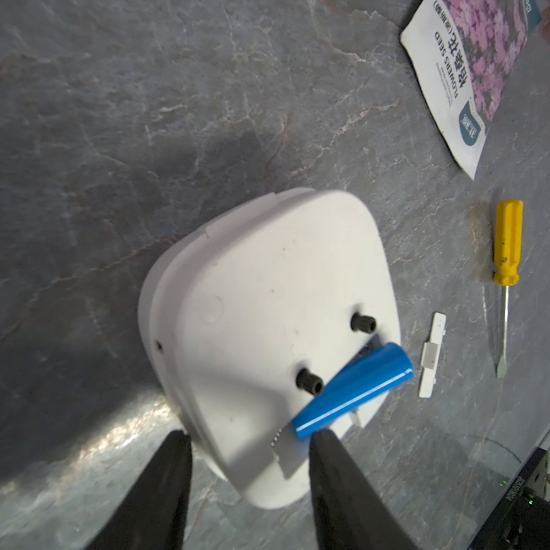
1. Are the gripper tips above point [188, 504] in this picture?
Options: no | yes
yes
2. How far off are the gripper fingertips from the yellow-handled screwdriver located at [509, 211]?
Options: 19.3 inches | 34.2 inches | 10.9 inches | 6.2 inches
10.9 inches
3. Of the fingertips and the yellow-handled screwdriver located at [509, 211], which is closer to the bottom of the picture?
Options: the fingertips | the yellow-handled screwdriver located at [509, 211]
the fingertips
